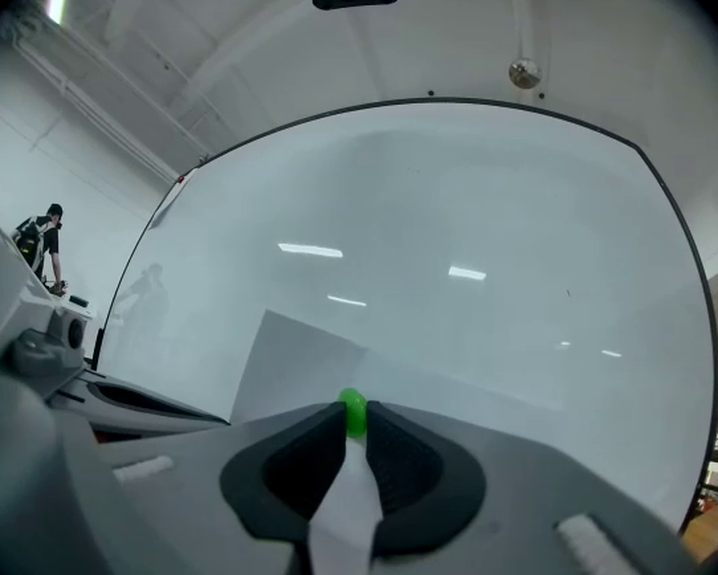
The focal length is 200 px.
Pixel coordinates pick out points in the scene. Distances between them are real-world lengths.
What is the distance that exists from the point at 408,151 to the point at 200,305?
29.3 centimetres

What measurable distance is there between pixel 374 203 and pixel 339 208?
3.4 centimetres

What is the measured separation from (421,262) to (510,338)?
0.08 metres

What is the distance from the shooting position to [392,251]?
15.2cm

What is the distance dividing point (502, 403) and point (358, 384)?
9.0cm

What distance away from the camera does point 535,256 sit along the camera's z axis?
0.12 m

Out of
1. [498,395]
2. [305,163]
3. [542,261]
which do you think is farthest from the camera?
[305,163]

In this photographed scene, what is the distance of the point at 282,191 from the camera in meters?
0.23

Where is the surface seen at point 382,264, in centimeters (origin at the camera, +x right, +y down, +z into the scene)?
(1.7, -1.8, 15.0)

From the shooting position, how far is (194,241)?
0.857ft

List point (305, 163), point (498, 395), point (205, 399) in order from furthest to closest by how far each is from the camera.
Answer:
1. point (305, 163)
2. point (205, 399)
3. point (498, 395)

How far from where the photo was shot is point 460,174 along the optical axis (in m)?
0.17

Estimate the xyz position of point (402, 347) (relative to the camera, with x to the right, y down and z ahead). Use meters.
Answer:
(0.028, 0.038, 0.123)

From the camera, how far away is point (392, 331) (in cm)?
12.8

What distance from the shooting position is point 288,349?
145mm

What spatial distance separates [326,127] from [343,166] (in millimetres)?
133

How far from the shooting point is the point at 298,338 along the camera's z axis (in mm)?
145

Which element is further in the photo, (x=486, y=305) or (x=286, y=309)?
(x=286, y=309)

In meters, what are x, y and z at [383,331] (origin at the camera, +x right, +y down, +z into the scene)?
(0.016, 0.029, 0.130)

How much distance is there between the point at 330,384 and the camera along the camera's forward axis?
0.12m

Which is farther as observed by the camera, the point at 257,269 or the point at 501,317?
the point at 257,269

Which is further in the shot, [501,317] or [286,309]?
[286,309]

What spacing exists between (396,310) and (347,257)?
0.196 feet
